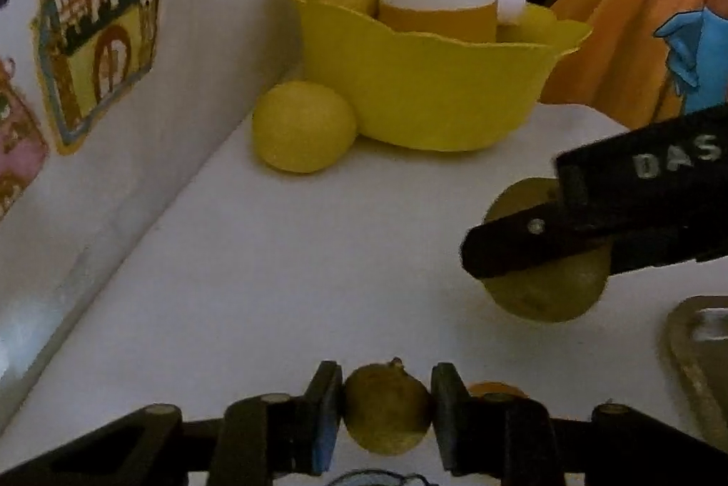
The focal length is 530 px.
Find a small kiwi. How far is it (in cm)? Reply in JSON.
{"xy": [386, 412], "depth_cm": 13.4}
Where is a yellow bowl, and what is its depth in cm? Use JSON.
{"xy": [424, 88], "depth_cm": 29.5}
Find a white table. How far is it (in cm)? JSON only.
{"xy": [309, 267], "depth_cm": 25.6}
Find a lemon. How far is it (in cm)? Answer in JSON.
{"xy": [302, 126], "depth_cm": 29.0}
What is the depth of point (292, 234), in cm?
27.3
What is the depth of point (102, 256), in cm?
20.9
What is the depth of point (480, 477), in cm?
18.2
